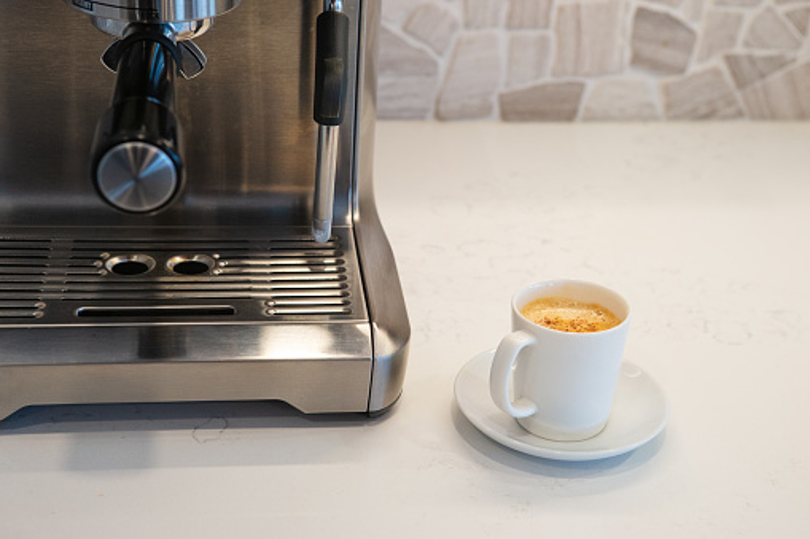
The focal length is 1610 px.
Query: Checking: how far is the white ceramic cup at <559, 366> from my camera right now?
Result: 89.8 cm
Query: What depth would a depth sensor at the camera report for the black portafilter handle at <140, 124>?
Result: 77.1 cm
Query: the camera and the cup handle at <506, 374> less than 50 cm apart?
Result: No
Query: Let me know the depth of the spot at pixel <91, 81>.
Result: 98.9 cm
